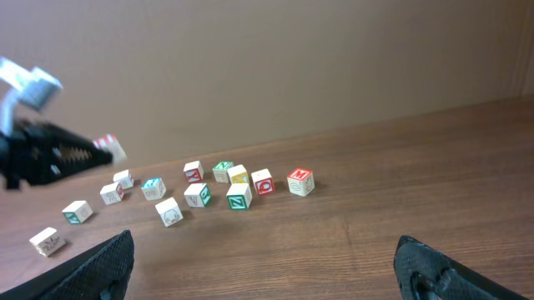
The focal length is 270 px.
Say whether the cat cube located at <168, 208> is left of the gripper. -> Yes.
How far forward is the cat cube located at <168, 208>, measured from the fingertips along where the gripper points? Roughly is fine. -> 276 millimeters.
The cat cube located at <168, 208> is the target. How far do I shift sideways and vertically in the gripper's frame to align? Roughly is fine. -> Left by 154 millimeters and down by 191 millimeters.
